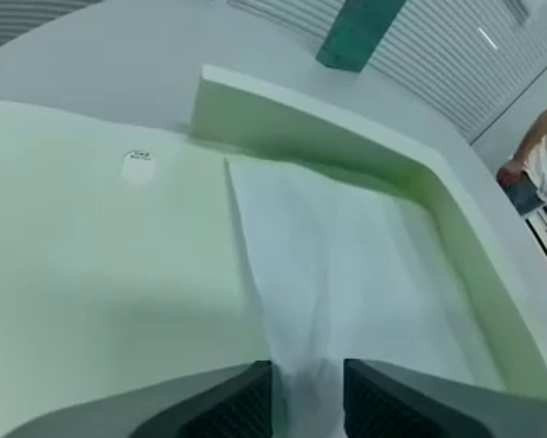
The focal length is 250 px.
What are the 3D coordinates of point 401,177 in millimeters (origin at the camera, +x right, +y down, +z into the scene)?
(112, -38, 207)

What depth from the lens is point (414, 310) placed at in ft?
0.511

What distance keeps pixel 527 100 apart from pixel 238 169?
52.05 inches

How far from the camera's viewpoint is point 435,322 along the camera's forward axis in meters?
0.152

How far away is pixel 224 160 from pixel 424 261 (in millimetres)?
179

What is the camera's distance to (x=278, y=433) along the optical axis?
0.103 metres

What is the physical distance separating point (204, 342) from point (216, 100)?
0.463 feet

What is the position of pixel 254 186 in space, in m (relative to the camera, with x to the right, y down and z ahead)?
(-0.013, -0.023, 0.179)

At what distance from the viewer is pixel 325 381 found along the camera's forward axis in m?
0.115

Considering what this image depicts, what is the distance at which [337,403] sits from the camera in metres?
0.113

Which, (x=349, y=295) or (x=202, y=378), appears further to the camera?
(x=349, y=295)

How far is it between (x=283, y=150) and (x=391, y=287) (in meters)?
0.133

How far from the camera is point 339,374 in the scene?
0.390 ft

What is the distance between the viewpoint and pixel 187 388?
0.259 feet

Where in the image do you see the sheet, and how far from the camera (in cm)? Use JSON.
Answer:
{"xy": [334, 265], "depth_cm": 15.9}

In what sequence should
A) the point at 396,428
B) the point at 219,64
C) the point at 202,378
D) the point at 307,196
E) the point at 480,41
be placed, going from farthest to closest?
the point at 480,41, the point at 219,64, the point at 307,196, the point at 202,378, the point at 396,428

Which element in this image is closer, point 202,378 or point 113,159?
point 202,378

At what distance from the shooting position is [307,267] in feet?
0.496
